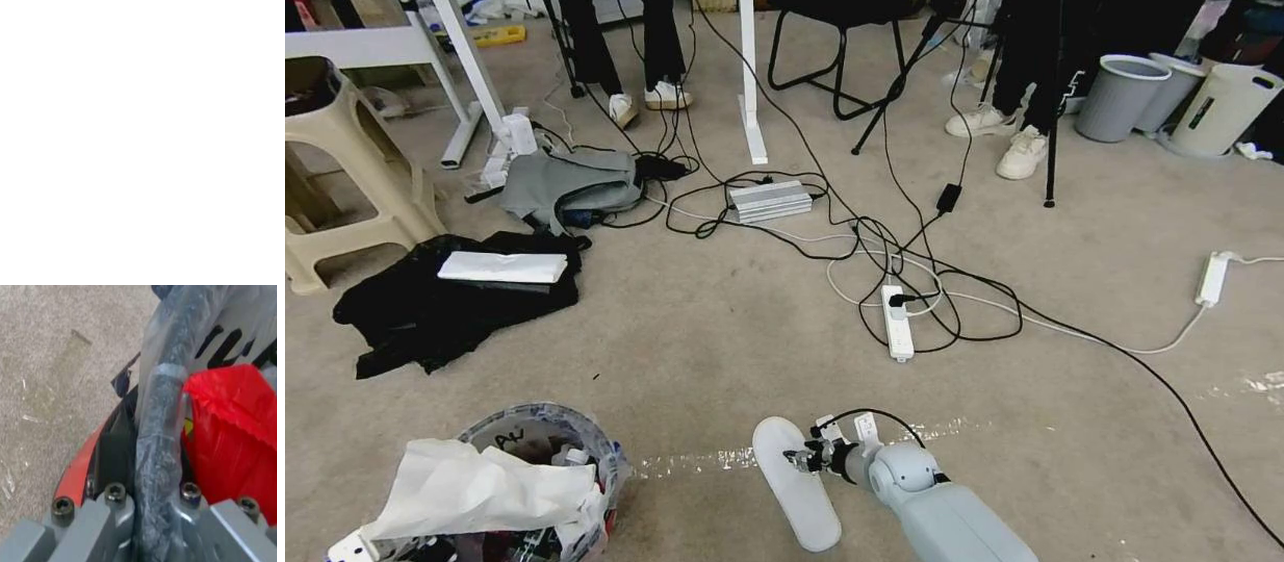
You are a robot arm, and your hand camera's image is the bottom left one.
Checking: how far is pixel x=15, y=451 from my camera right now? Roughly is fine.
0.37 m
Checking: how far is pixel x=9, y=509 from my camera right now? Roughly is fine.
0.34 m
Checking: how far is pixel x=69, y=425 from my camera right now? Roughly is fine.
0.42 m
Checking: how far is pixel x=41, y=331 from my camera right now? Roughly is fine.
0.47 m
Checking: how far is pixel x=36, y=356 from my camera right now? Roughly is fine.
0.45 m
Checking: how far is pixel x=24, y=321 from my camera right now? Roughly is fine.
0.46 m
